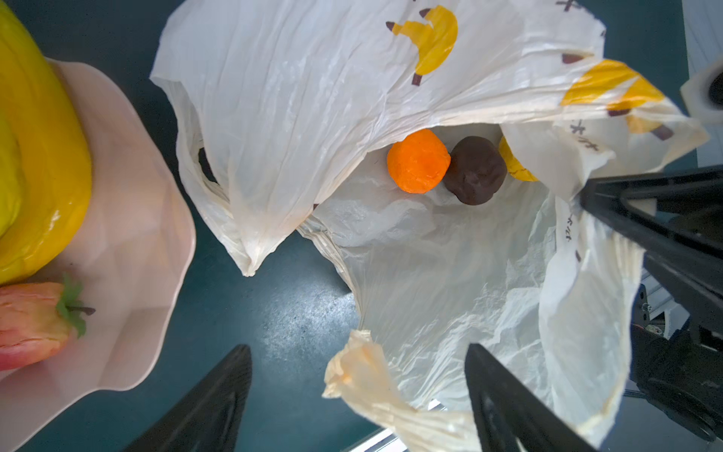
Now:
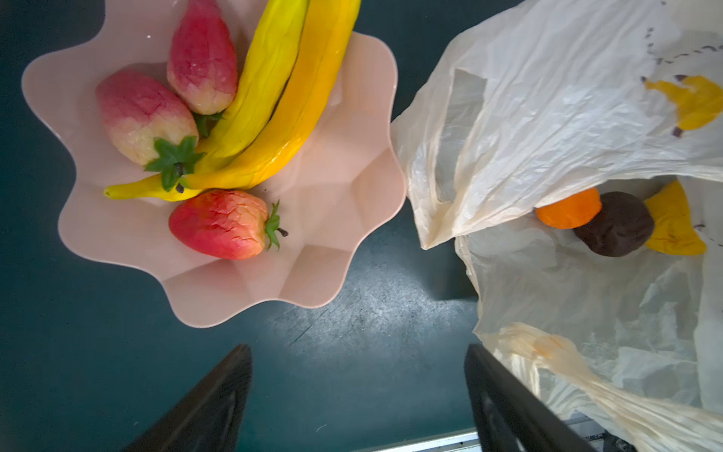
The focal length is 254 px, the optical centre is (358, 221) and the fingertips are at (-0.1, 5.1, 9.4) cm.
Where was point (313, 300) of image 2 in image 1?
[130, 378]
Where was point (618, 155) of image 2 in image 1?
[369, 122]
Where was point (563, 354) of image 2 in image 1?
[363, 369]
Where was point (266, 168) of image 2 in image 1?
[40, 247]
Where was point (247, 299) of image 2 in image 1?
[61, 401]
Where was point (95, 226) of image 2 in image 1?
out of view
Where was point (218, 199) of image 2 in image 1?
out of view
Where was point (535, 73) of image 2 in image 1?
[243, 57]
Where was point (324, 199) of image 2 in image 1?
[139, 252]
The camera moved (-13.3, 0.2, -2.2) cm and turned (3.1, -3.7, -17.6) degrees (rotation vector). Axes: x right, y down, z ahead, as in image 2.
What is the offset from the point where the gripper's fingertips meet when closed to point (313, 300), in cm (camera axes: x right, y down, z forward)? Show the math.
In image 1: (130, 378)
Lens distortion: small
With the camera's turn undone = (130, 378) rotated by (-3.1, 3.7, 17.6) degrees = (116, 315)
Disparity in x = 116 - 313 = -197 px
Pixels from centre = 116 - 358 = -242 px
Depth = (focal length * move right - pixels from centre * move ahead) / disparity = (254 * (-13.3) - (-242) * (-2.2)) / (-197) = (-3378.2 - 532.4) / (-197) = -3910.6 / (-197) = 19.9 cm
Right of the camera ~ -3.6 cm
Down from the camera ~ 5.7 cm
From the fingertips = (right, down, depth) - fingertips = (-3.6, 5.7, 19.9) - (-0.1, 5.1, 9.4) = (-3.5, 0.6, 10.5) cm
Between the fingers? no
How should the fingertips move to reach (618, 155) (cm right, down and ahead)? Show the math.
In image 1: (369, 122)
Lens distortion: small
With the camera's turn undone = (369, 122) rotated by (-3.1, 3.7, 17.6) degrees = (412, 147)
Disparity in x = 412 - 618 = -206 px
Pixels from centre = 412 - 358 = 54 px
Depth = (focal length * move right - pixels from centre * move ahead) / disparity = (254 * (-13.3) - 54 * (-2.2)) / (-206) = (-3378.2 - (-118.8)) / (-206) = -3259.4 / (-206) = 15.8 cm
Right of the camera ~ 16.2 cm
Down from the camera ~ -3.9 cm
From the fingertips = (right, down, depth) - fingertips = (16.2, -3.9, 15.8) - (-0.1, 5.1, 9.4) = (16.3, -9.0, 6.4) cm
Between the fingers? no
